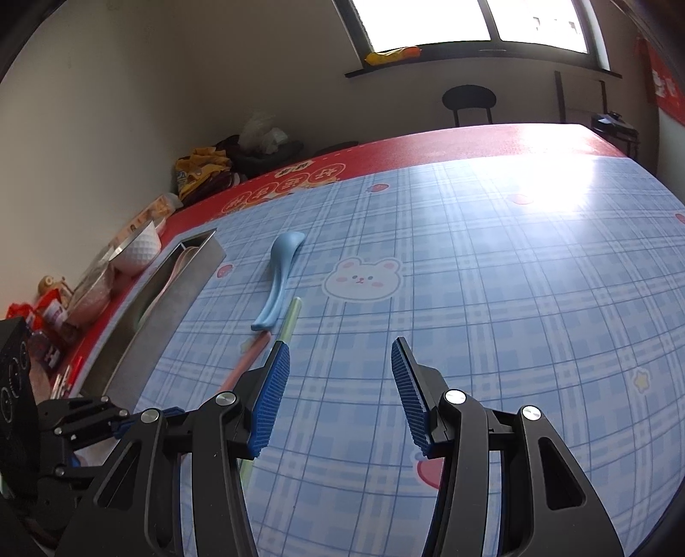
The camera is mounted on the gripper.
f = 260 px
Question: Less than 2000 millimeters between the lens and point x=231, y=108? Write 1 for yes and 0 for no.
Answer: 1

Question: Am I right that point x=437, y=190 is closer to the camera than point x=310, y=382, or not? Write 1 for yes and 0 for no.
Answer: 0

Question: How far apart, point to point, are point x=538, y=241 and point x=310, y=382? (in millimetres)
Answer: 206 millimeters

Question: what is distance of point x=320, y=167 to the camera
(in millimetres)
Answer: 488 millimeters

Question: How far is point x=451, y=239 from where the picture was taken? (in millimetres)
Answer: 209 millimeters

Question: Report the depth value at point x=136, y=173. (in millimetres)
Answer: 761 millimeters

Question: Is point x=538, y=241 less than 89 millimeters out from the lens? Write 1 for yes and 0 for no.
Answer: 0

